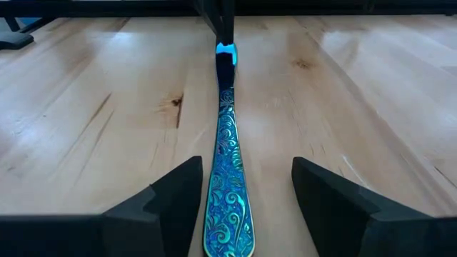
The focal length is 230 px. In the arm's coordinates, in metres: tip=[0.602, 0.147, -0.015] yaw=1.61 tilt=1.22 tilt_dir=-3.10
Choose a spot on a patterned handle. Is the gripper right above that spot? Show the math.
Patterned handle: pixel (228, 186)
Going straight down, the gripper lands at: (249, 178)
Error right in the picture ≈ -0.009 m
Error up in the picture ≈ -0.010 m
Picture right, in the arm's axes = (cos(yaw), sin(yaw)) = (cos(1.61), sin(1.61)) = (-0.039, 0.999)
Picture up, in the arm's axes = (-sin(yaw), cos(yaw)) = (-0.999, -0.039)
Move = error right * picture right + error up * picture up = -0.009 * (-0.039, 0.999) + (-0.010) * (-0.999, -0.039) = (0.010, -0.009) m
Target = tip + move = (0.602, 0.147) + (0.010, -0.009) = (0.612, 0.138) m
Length of the move = sqrt(0.010^2 + (-0.009)^2) = 0.013 m
Lined up (within 0.02 m)? 0.013 < 0.02, so yes
